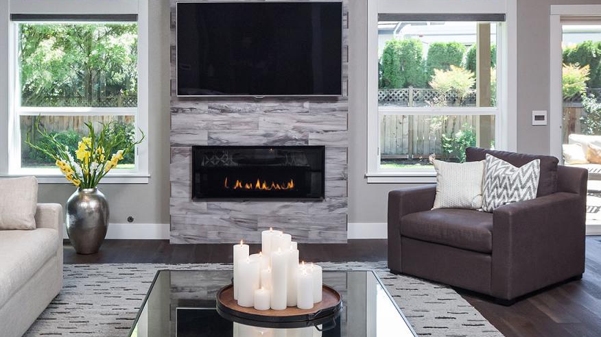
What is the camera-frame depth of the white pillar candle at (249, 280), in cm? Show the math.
Edge pixels: (250, 255), (247, 307)
Real size across the line of sight ~ 21.0 cm
Size in pixels = sqrt((250 - 247)**2 + (307 - 255)**2) = 52 px
Focal length ~ 740 px
Depth = focal length * real size / size in pixels = 740 * 21.0 / 52 = 298.8 cm
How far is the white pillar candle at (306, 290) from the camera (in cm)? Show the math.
Edge pixels: (304, 264), (305, 309)
Real size across the line of sight ~ 17.9 cm
Size in pixels = sqrt((305 - 304)**2 + (309 - 264)**2) = 45 px
Depth = focal length * real size / size in pixels = 740 * 17.9 / 45 = 294.4 cm
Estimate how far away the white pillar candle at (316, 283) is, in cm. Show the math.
Edge pixels: (313, 263), (319, 302)
Real size across the line of sight ~ 15.9 cm
Size in pixels = sqrt((319 - 313)**2 + (302 - 263)**2) = 39 px
Depth = focal length * real size / size in pixels = 740 * 15.9 / 39 = 301.7 cm
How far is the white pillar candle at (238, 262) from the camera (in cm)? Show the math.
Edge pixels: (238, 243), (238, 300)
Real size across the line of sight ~ 23.6 cm
Size in pixels = 300 - 243 = 57 px
Depth = focal length * real size / size in pixels = 740 * 23.6 / 57 = 306.4 cm
